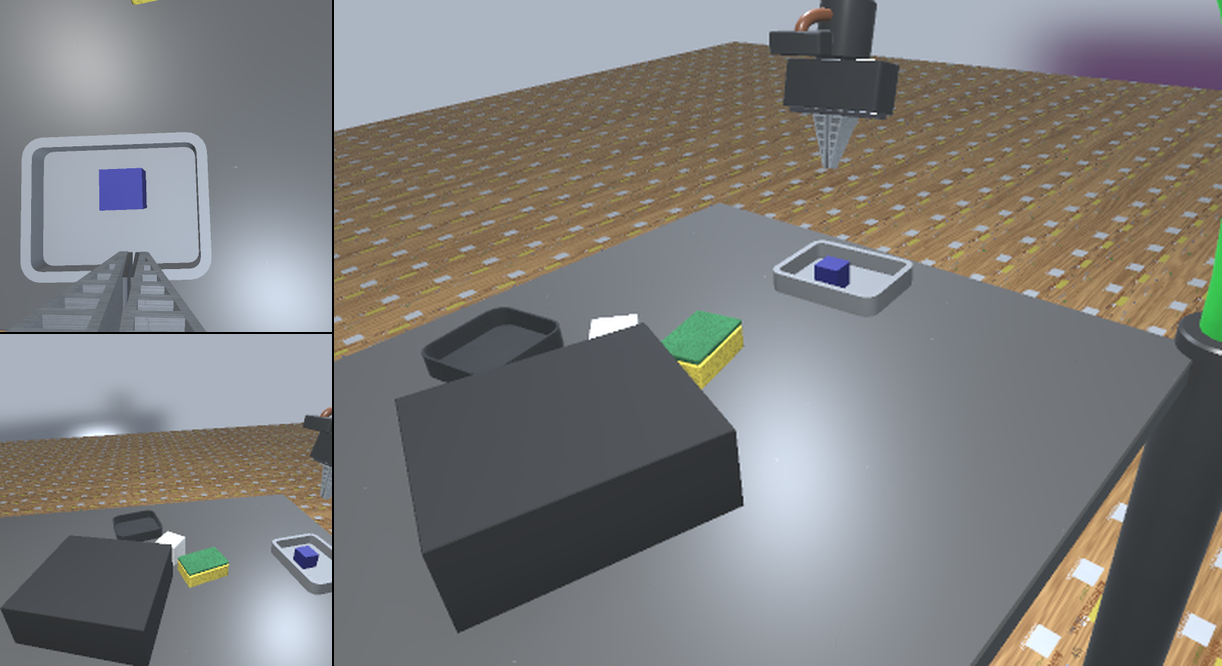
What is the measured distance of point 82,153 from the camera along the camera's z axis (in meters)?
0.263

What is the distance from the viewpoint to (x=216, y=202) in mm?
257

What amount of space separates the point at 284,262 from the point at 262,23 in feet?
0.665

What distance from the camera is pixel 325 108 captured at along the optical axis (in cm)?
26.2

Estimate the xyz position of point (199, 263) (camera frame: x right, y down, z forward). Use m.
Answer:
(0.025, 0.071, 0.228)

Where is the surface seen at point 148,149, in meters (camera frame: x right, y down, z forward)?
(-0.015, -0.014, 0.261)

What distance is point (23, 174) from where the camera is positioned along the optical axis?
0.240 m

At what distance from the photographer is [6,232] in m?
0.261

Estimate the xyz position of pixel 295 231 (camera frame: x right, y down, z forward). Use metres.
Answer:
(0.105, 0.053, 0.253)

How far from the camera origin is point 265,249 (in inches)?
9.92

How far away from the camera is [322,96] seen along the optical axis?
0.864 ft

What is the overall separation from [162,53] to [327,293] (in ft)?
0.784

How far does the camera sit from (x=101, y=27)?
0.277 metres

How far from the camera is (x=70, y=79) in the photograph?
27.3 cm
